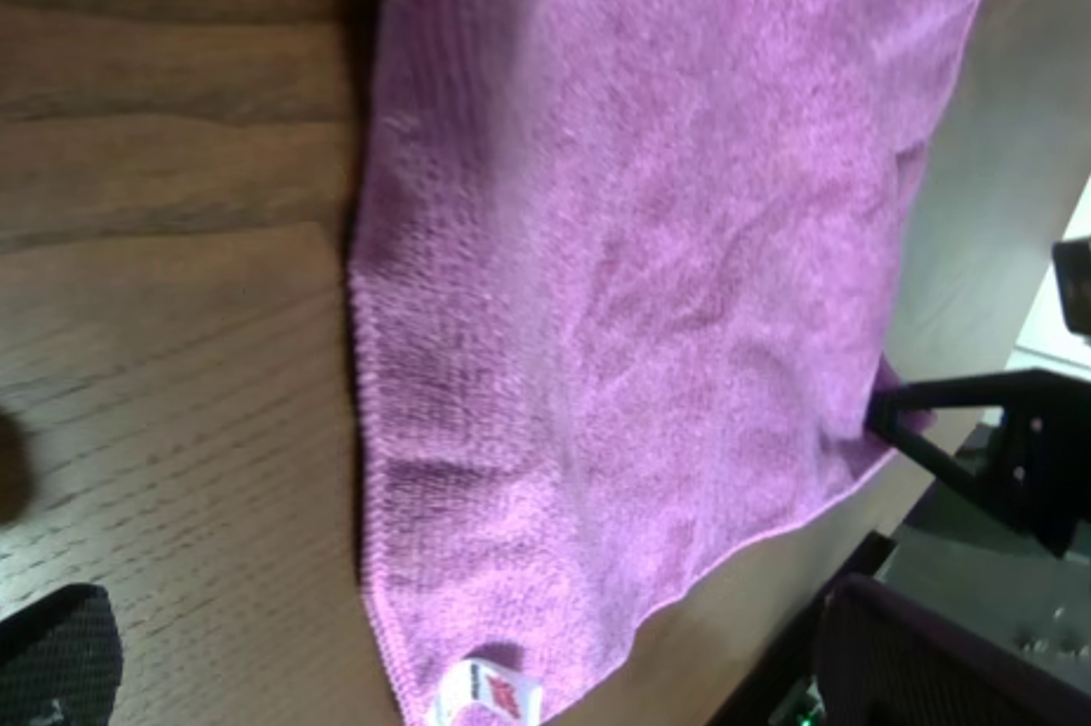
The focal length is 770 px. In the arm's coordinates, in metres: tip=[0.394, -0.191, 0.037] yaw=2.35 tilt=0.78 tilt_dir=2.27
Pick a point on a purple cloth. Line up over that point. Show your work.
Purple cloth: pixel (665, 83)
Where the gripper would land: (245, 450)
Error right in the image ≈ 0.103 m
Error up in the image ≈ 0.046 m
Image right, in the arm's axes = (cos(yaw), sin(yaw)) = (cos(2.35), sin(2.35)) = (-0.703, 0.711)
Image up, in the arm's axes = (-sin(yaw), cos(yaw)) = (-0.711, -0.703)
Move = error right * image right + error up * image up = 0.103 * (-0.703, 0.711) + 0.046 * (-0.711, -0.703) = (-0.105, 0.041) m
Goal = tip + move = (0.394, -0.191) + (-0.105, 0.041) = (0.289, -0.150) m
Length of the move = sqrt((-0.105)^2 + 0.041^2) = 0.113 m
Lined up already (within 0.02 m)? 0.113 >= 0.02, so no
